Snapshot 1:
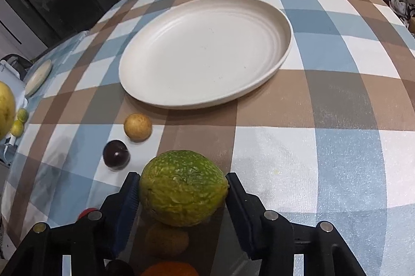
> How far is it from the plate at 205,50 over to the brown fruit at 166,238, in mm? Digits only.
201
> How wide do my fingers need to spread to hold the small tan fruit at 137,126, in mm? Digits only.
27
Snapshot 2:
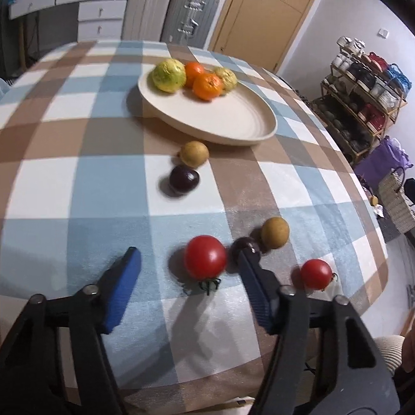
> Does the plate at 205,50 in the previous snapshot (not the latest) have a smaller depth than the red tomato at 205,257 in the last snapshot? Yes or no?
No
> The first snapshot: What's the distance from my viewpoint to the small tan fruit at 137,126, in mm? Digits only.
176
